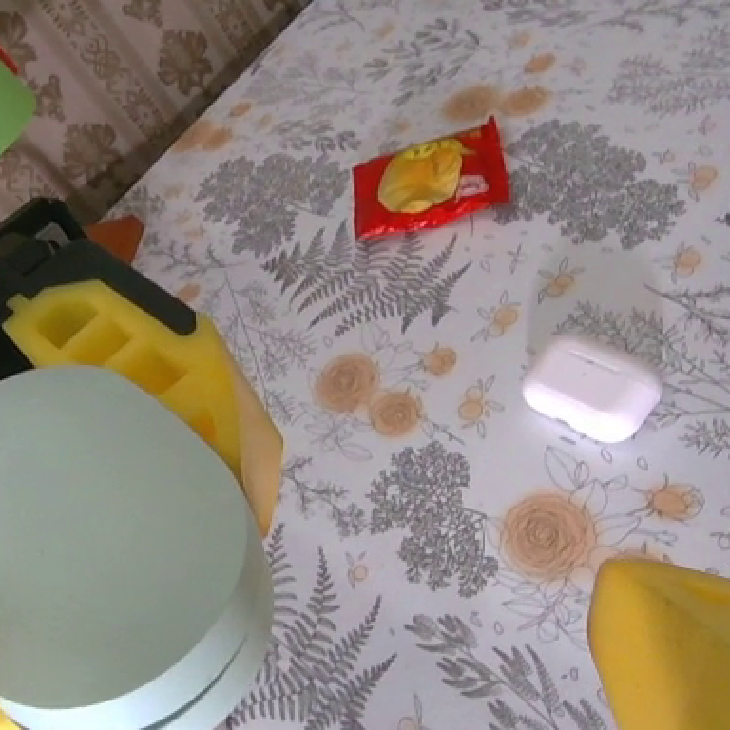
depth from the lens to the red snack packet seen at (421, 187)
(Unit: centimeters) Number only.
48.9

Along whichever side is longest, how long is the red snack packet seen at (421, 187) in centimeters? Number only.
10.1

